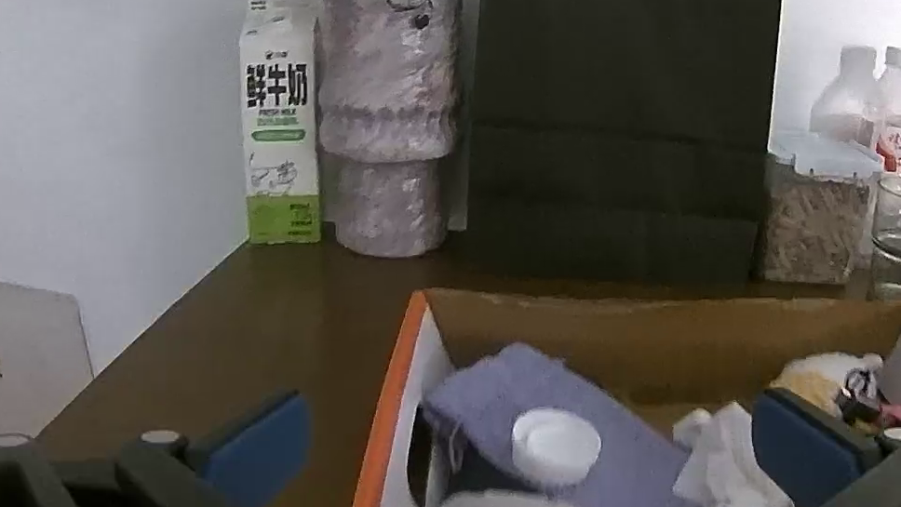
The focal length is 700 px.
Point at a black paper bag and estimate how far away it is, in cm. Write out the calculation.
Location: (628, 30)
Endpoints: (478, 30), (775, 54)
Size in pixels = √((775 - 478)² + (54 - 30)²) = 298 px
Real size ≈ 24.7 cm
Depth = focal length · real size / size in pixels = 700 · 24.7 / 298 = 58.0 cm
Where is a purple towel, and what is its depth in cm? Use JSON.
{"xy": [628, 487], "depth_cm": 31.9}
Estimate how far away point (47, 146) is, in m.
0.74
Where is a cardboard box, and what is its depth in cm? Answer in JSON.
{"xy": [669, 357], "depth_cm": 41.9}
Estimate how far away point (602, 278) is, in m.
0.61
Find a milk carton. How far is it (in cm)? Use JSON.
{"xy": [276, 46], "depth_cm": 59.2}
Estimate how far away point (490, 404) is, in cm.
34.1
